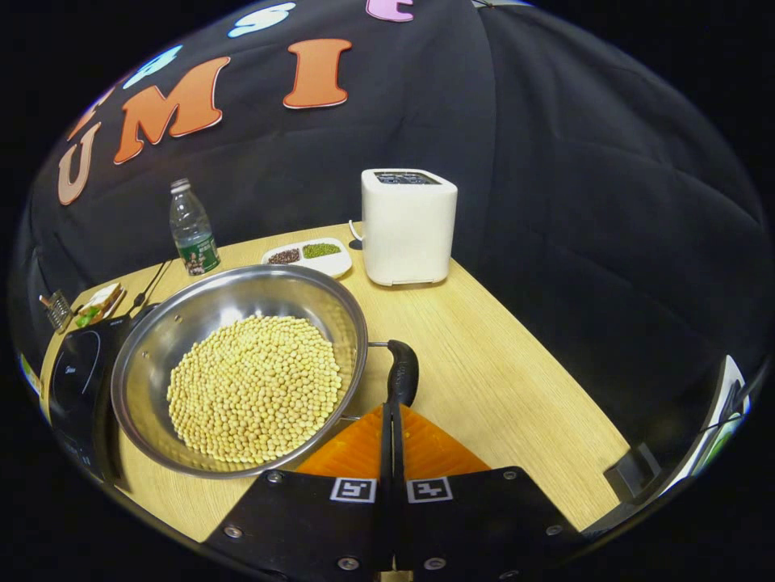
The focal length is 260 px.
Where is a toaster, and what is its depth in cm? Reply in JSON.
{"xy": [407, 195], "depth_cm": 26.9}
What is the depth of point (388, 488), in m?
0.07
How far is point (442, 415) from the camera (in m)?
0.19
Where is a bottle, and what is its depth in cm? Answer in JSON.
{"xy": [188, 217], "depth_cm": 25.0}
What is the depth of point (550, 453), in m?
0.14
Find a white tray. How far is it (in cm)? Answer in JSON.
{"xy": [332, 265], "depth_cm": 38.6}
